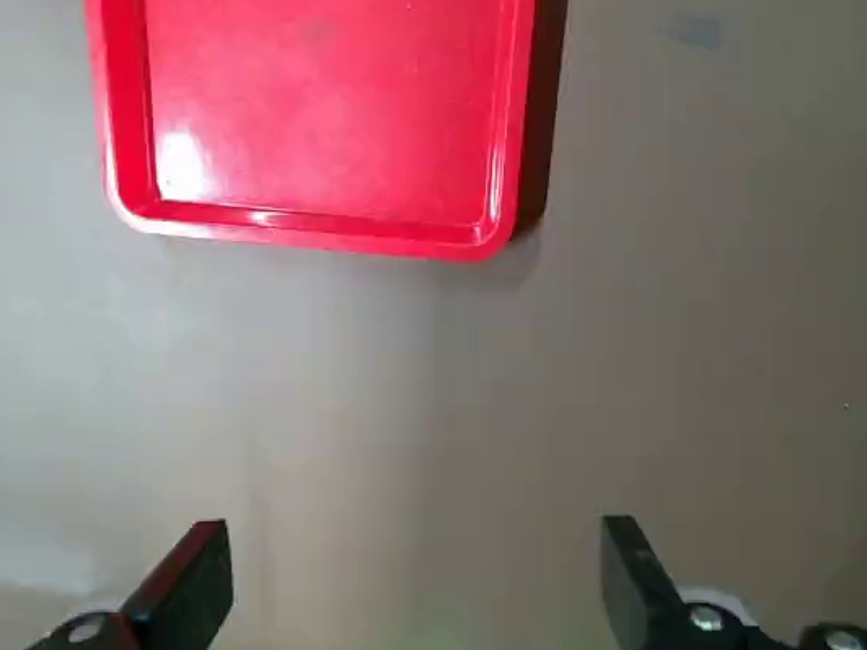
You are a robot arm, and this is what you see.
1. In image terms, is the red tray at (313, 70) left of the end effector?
yes
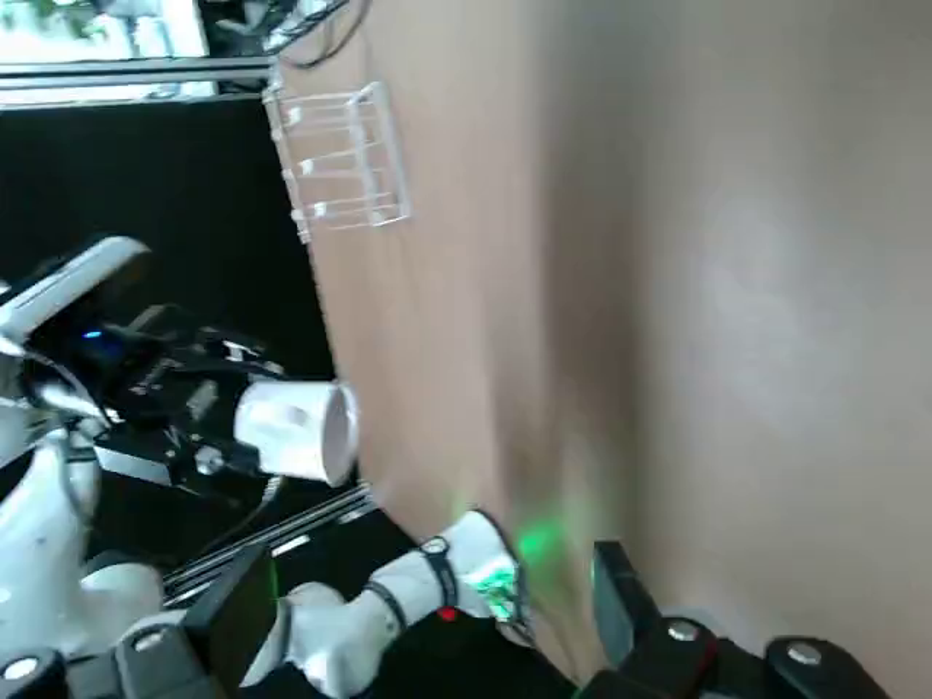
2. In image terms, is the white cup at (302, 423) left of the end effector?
yes
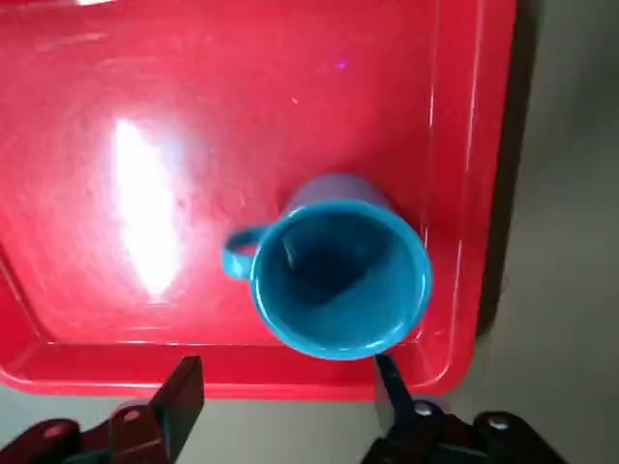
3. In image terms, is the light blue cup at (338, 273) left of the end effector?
no
